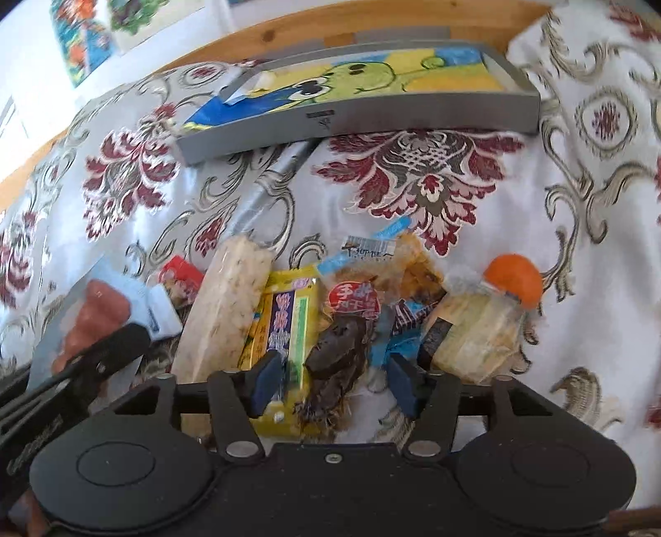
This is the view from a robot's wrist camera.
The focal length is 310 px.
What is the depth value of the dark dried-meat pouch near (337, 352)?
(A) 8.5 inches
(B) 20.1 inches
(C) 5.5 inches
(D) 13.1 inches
(C)
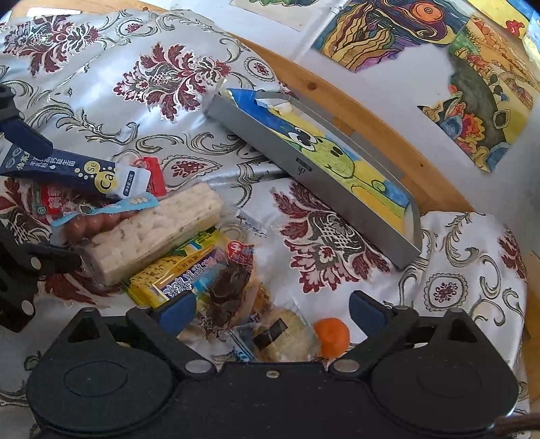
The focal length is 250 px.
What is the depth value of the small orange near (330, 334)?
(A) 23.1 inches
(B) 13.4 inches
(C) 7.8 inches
(C)
